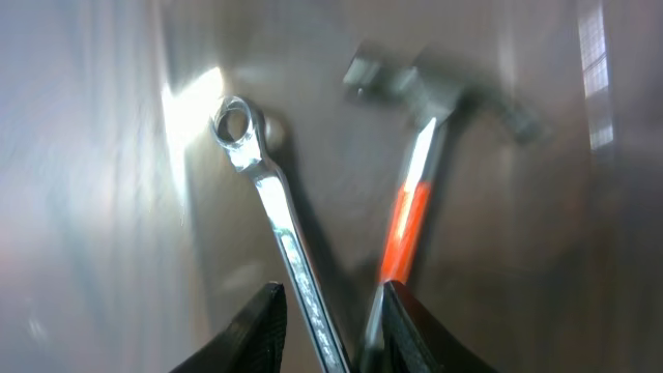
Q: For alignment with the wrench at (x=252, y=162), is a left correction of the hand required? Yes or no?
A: Yes.
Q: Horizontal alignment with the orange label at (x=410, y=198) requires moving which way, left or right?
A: Right.
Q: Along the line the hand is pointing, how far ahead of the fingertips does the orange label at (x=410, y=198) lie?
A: Roughly 3.8 centimetres ahead of the tips.
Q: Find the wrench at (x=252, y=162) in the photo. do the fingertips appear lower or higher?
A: In the photo, the fingertips appear lower than the wrench at (x=252, y=162).
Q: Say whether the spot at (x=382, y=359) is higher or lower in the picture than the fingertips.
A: In the picture, the spot at (x=382, y=359) appears lower than the fingertips.
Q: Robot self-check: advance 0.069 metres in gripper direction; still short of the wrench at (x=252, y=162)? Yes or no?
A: No.
